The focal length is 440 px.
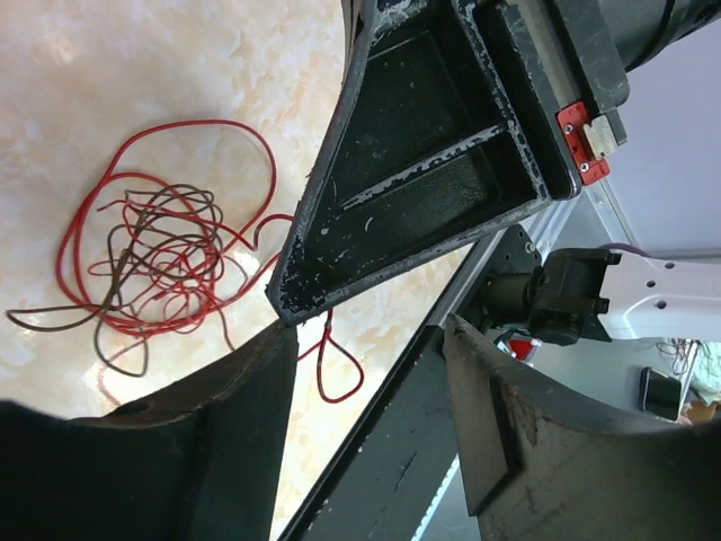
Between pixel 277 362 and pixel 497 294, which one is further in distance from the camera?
pixel 497 294

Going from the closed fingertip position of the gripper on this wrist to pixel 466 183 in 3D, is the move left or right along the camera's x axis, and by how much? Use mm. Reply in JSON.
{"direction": "right", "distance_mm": 27}

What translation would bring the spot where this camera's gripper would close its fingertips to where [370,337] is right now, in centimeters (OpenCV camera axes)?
(0.3, 4.5, 27.7)

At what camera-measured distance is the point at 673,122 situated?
0.551 metres

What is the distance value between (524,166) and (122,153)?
0.959ft

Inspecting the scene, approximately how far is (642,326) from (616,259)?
6.3cm

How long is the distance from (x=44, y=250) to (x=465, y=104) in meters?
0.285

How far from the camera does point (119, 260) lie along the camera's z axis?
305mm

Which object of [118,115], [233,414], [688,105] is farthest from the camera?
[688,105]

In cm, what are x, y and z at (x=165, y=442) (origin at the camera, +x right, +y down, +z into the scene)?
(-2.6, 2.2, 5.6)

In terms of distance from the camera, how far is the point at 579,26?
10.0 cm

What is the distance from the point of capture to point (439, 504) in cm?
47.2

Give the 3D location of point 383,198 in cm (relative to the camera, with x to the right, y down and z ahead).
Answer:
(0.5, -2.0, 12.3)

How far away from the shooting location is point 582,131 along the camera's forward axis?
0.103 meters

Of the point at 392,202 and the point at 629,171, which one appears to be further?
the point at 629,171

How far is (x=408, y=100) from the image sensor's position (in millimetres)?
121

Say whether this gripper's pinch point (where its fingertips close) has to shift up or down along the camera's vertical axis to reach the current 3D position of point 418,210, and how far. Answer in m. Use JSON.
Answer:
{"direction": "up", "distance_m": 0.036}

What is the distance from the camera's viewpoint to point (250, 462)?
0.093 metres

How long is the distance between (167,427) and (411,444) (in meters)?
0.427

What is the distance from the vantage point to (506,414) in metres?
0.080

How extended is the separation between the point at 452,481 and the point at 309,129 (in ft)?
1.304

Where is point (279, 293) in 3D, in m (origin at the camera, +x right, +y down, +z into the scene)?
(-0.024, 0.006, 0.123)

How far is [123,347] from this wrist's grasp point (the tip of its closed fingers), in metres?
0.234

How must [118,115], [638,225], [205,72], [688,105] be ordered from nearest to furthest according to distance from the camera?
[118,115] < [205,72] < [688,105] < [638,225]

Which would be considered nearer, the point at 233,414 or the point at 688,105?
the point at 233,414

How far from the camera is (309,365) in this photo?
38.8 cm
